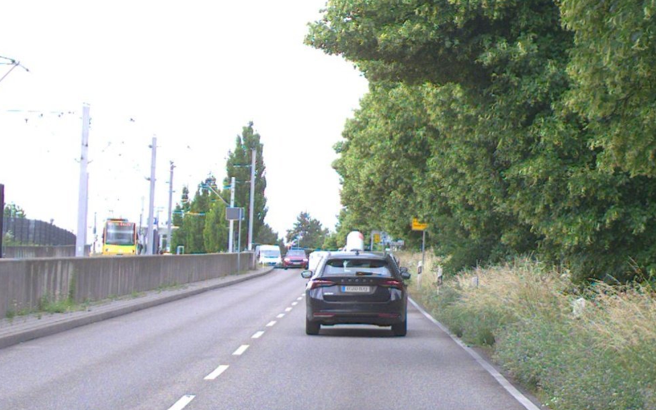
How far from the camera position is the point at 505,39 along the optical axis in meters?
30.1

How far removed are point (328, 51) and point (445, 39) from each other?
160 cm

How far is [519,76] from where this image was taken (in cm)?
3014

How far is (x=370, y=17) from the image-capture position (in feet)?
100

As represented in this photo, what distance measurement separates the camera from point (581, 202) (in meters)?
29.9

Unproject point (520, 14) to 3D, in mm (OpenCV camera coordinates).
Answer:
(2486, -2437, 29732)

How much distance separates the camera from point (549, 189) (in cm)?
3070

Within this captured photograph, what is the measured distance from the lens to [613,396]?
1880 centimetres

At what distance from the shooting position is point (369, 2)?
30.5m

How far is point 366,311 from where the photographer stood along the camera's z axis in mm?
38574

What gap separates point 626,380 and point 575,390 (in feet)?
8.70

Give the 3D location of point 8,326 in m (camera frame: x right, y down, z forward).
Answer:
(-4.95, 1.87, 35.71)

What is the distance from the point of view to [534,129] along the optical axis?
3015 cm

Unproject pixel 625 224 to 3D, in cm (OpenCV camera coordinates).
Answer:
(379, 25, 2927)

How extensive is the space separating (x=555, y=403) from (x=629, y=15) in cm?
614
